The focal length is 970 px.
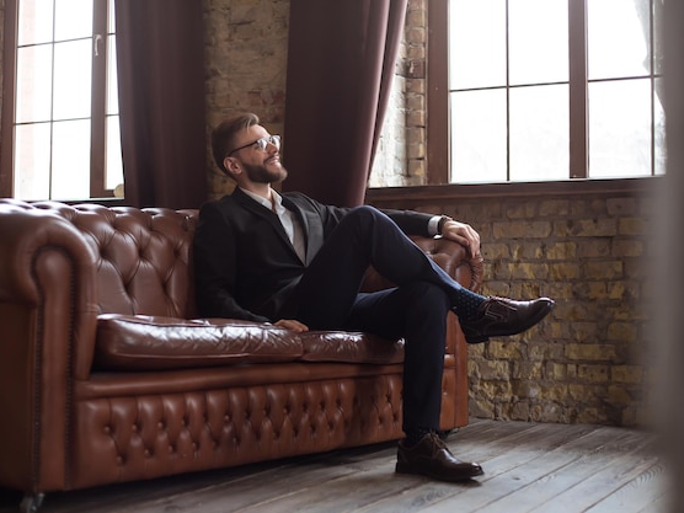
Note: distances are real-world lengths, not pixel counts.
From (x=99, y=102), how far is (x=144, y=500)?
135 inches

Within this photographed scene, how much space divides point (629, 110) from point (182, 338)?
2456 mm

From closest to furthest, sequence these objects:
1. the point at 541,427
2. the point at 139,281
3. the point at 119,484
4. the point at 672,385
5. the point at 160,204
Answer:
the point at 672,385, the point at 119,484, the point at 139,281, the point at 541,427, the point at 160,204

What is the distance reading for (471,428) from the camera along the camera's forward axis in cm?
402

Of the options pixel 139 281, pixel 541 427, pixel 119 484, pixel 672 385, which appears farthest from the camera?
pixel 541 427

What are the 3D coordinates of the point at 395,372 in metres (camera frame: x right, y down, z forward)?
(0.19, 0.41, 3.43)

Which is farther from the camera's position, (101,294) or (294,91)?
(294,91)

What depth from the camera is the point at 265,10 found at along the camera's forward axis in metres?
4.80

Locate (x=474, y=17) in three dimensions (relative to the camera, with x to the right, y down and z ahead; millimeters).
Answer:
(630, -1136, 4602)

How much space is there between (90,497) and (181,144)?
8.23 feet

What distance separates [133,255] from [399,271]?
0.96 meters

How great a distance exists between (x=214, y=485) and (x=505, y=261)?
197cm

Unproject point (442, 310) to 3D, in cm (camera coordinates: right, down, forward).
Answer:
(32, 17, 307)

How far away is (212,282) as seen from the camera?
3322 millimetres

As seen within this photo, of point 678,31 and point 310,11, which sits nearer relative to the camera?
point 678,31

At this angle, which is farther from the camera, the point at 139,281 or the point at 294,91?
the point at 294,91

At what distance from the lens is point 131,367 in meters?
2.55

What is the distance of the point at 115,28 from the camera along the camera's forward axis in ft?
16.9

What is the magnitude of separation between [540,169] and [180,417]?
7.68 feet

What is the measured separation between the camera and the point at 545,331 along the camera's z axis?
4.23 meters

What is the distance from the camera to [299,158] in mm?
4504

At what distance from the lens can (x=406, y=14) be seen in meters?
4.66

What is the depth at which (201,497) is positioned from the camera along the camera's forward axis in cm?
259
